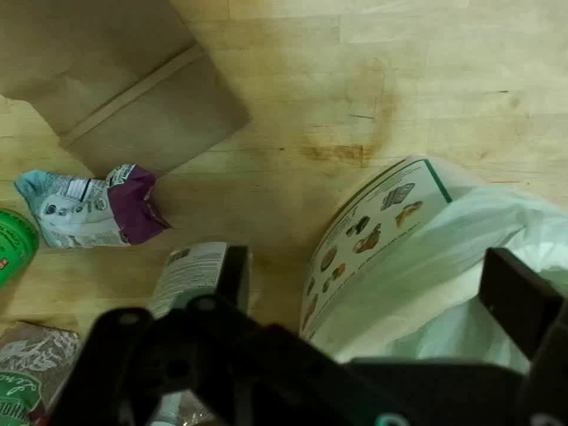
Question: Going by the picture, should the brown paper bag at x=100, y=77 be shifted right or left to make it less off-centre?
Answer: right

Question: If a pan meant to centre the crumpled wrapper went the wrong way, which edge of the view would the crumpled wrapper drift toward, right or left?
Answer: left

Question: After flipping this image so left swaps with right, is the crumpled wrapper on the left or right?
Answer: right

